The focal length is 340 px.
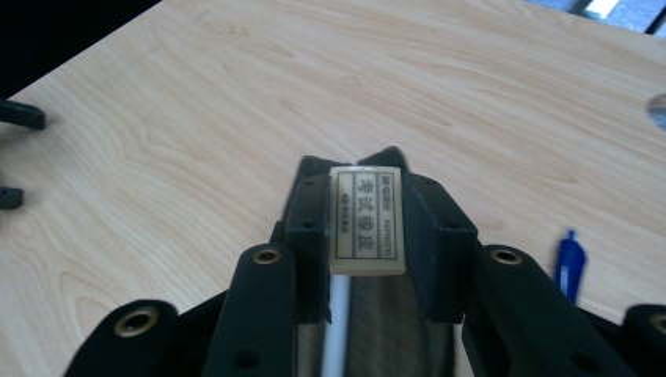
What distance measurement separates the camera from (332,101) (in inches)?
12.35

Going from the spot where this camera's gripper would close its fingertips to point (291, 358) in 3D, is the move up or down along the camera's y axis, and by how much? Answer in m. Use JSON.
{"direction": "down", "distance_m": 0.018}

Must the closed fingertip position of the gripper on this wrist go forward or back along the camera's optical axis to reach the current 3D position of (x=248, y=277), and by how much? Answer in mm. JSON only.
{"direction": "back", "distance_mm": 48}

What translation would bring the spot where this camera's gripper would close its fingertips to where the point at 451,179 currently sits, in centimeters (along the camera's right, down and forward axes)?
(8.1, -1.3, 14.4)

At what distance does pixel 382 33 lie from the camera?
14.02 inches

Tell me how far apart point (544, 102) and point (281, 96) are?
229mm

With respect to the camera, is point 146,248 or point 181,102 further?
point 181,102

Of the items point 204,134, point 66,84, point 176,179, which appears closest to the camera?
point 176,179

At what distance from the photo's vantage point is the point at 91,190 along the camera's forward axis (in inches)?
11.52

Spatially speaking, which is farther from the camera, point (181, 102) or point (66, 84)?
point (66, 84)

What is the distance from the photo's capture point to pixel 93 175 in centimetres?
30.2

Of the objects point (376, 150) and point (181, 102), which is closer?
point (376, 150)

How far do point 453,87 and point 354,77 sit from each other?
0.299 feet

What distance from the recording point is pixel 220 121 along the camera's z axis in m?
0.317

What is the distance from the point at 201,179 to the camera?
11.18 inches

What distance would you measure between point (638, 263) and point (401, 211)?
0.203 meters

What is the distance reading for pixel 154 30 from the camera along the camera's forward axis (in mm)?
412

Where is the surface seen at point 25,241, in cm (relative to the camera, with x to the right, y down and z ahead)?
(-24.8, 4.3, 27.4)

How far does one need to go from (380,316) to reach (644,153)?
0.748 ft

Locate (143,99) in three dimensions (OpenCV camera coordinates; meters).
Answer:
(-0.193, -0.090, 0.347)

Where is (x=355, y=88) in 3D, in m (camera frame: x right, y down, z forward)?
(0.022, -0.093, 0.319)

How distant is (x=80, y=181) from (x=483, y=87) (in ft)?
1.198

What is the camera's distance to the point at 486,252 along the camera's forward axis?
0.236ft

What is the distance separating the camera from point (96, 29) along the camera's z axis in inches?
18.13

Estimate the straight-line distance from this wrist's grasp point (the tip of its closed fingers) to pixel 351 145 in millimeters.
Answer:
177

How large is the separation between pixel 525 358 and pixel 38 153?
419 mm

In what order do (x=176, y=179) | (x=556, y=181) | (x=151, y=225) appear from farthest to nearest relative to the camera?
(x=176, y=179) > (x=151, y=225) > (x=556, y=181)
